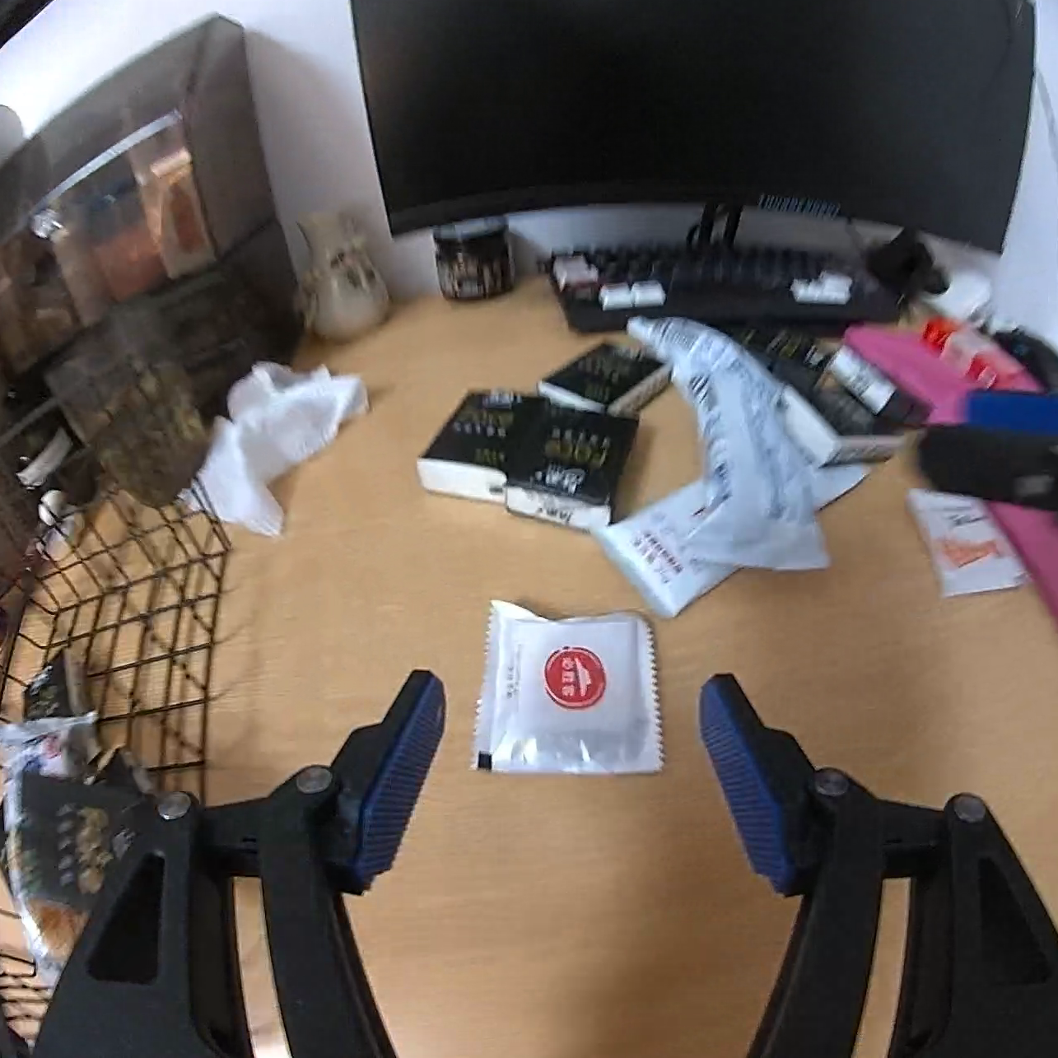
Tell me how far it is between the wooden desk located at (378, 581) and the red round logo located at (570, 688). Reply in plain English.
The Euclidean distance from the wooden desk to the red round logo measures 10.1 cm.
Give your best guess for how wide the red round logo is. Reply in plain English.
The real-world width of the red round logo is close to 2.2 cm.
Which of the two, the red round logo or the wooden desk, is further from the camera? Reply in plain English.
From the camera's viewpoint, the farther of the red round logo and the wooden desk is the wooden desk.
